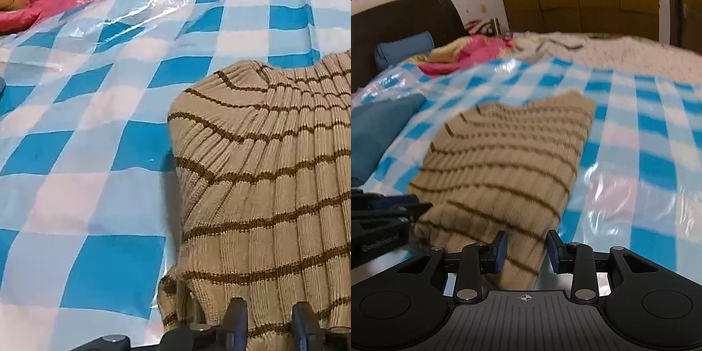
In camera coordinates, the beige striped sweater at pixel (334, 189) has a depth of 7.2 in.
In camera coordinates, the blue-and-white checked plastic sheet at pixel (94, 146) has a depth of 12.9 in.
In camera coordinates, the spot at (125, 25) has a depth of 20.1 in.
